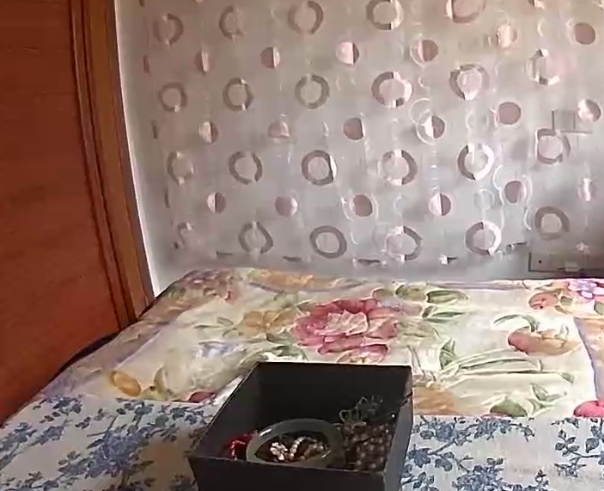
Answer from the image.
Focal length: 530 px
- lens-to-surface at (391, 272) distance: 7.3 ft.
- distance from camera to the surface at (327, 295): 4.8 ft.
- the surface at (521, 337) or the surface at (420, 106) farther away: The surface at (420, 106).
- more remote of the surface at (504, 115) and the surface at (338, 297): The surface at (504, 115).
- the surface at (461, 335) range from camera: 3.8 ft.
